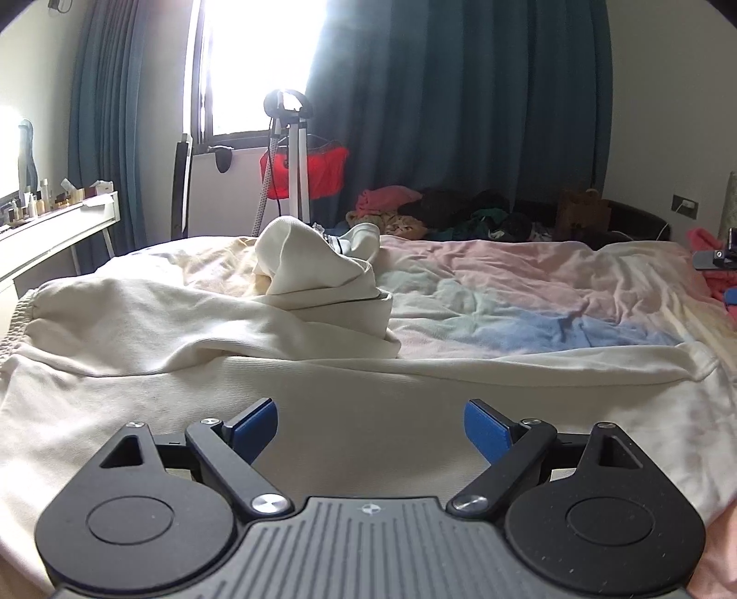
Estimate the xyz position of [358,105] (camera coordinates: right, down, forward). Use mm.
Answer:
(-61, -1027, 1397)

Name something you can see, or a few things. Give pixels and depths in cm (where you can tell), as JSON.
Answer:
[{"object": "red bag", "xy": [326, 172], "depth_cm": 122.1}, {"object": "cream sweatshirt-like garment", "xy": [194, 332]}]

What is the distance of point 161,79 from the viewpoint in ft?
3.939

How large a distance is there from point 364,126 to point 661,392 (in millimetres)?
1580

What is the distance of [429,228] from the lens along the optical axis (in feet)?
4.382

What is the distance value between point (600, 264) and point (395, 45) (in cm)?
139.8

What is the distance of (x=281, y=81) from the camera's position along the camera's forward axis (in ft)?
4.635

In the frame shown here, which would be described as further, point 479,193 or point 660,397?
point 479,193

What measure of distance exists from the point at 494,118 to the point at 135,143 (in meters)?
1.895

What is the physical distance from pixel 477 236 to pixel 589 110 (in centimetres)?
127.9

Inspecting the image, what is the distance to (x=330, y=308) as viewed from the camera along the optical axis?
0.308 metres

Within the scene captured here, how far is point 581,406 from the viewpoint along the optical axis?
277mm

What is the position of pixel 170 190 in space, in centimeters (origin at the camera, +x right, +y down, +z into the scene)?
(-107.6, -70.0, 151.1)

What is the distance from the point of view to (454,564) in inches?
1.78

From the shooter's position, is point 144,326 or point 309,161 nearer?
point 144,326

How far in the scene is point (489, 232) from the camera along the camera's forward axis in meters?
1.293

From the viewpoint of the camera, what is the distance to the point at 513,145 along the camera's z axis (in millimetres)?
1521

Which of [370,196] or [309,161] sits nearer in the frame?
[309,161]
